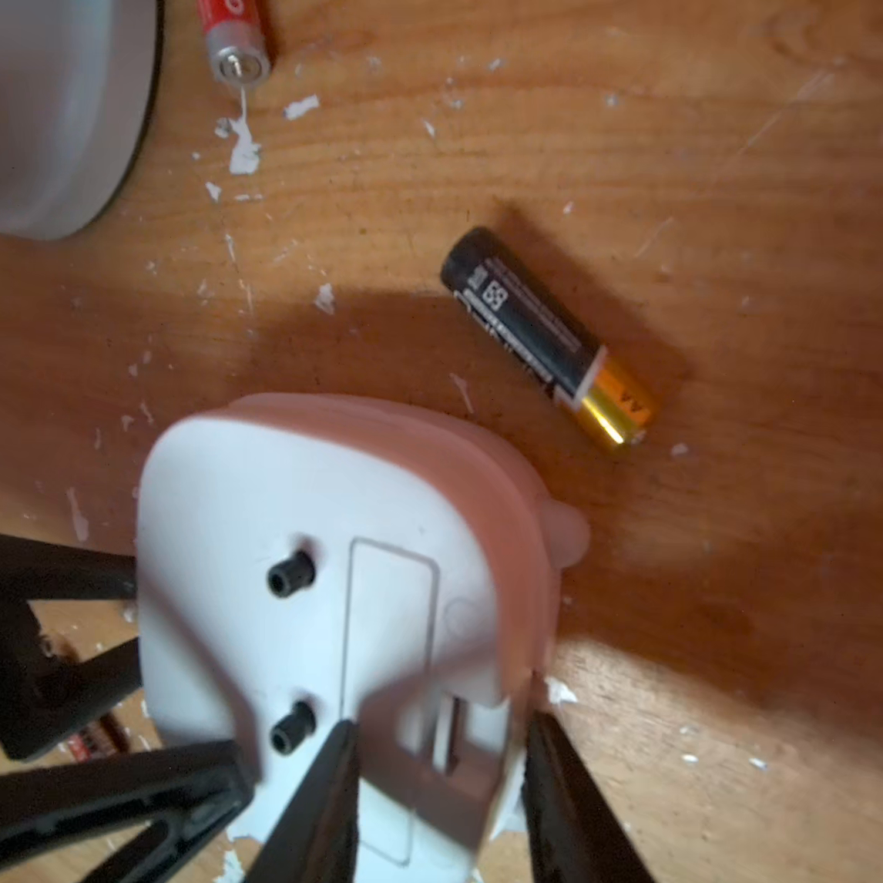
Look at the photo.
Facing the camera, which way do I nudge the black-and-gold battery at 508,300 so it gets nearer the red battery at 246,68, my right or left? Right.
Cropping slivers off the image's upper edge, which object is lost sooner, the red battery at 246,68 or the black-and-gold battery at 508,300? The red battery.
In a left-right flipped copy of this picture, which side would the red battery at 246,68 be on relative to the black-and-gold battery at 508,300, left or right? Right.
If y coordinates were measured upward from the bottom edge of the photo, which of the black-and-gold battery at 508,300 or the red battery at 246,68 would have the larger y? The red battery.
